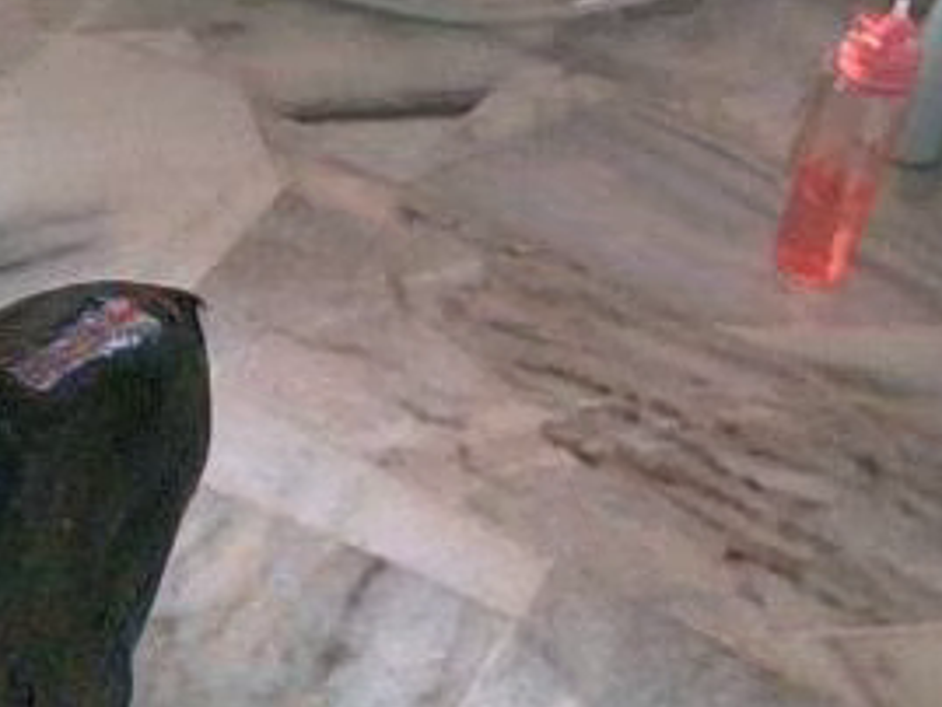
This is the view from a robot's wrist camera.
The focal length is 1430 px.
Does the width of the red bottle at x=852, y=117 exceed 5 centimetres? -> yes
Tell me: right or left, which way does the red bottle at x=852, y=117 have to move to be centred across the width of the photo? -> left
